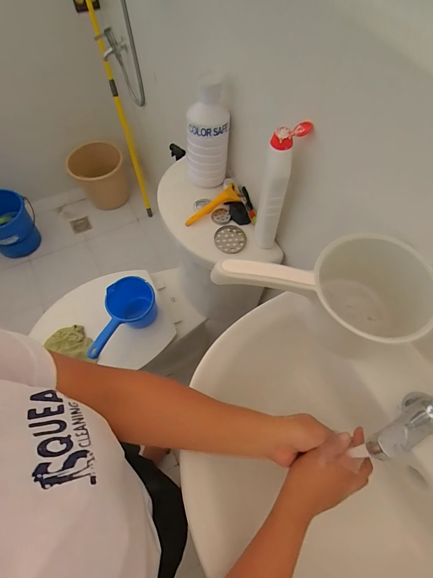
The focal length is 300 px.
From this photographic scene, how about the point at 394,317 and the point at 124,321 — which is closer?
the point at 394,317

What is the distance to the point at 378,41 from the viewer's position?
17.11 inches

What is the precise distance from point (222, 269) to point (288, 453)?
0.242 m

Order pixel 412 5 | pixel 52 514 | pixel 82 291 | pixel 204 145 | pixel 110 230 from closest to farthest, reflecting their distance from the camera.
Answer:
pixel 52 514 < pixel 412 5 < pixel 204 145 < pixel 82 291 < pixel 110 230

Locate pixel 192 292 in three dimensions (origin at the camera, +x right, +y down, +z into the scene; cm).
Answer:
(-8.3, 1.2, 103.2)

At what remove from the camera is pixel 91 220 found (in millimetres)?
1661

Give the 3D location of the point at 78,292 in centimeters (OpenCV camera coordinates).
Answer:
(-48.3, 1.4, 105.2)

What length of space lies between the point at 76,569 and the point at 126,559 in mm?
64

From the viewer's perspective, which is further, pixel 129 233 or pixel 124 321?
pixel 129 233

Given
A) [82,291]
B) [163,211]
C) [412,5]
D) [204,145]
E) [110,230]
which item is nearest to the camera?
[412,5]

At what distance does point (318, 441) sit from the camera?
383mm

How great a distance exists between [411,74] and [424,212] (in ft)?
0.757

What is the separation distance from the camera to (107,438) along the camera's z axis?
0.866 ft

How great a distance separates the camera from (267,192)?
541mm

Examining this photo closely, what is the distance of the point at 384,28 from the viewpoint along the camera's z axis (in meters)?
0.423

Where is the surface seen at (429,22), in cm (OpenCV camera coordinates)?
(29.5, -37.0, 41.7)

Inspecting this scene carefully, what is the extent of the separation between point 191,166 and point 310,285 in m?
0.497

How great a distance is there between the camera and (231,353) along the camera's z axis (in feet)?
1.513

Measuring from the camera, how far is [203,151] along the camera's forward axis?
2.205 ft

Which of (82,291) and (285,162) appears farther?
(82,291)

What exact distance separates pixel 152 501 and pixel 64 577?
23.5 cm

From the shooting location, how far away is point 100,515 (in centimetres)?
21.5

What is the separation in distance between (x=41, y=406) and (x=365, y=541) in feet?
1.414
